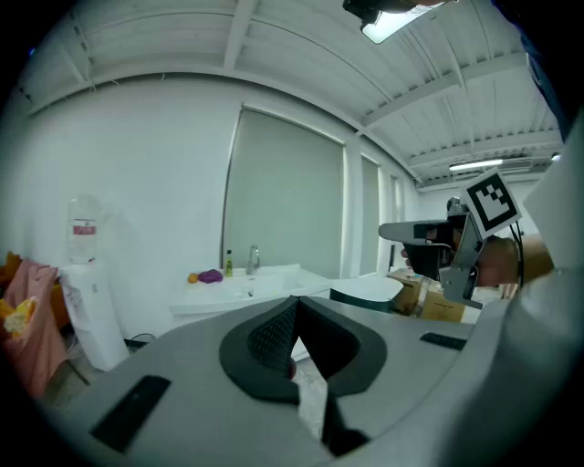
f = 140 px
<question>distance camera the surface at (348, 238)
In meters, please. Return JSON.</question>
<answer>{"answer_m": 1.868}</answer>
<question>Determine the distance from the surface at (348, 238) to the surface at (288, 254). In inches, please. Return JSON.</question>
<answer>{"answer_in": 36.9}</answer>
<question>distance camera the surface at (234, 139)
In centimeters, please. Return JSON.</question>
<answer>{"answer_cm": 109.0}</answer>
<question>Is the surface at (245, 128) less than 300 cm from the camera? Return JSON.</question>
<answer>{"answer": true}</answer>
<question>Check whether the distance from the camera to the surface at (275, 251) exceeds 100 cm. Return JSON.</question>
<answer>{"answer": true}</answer>
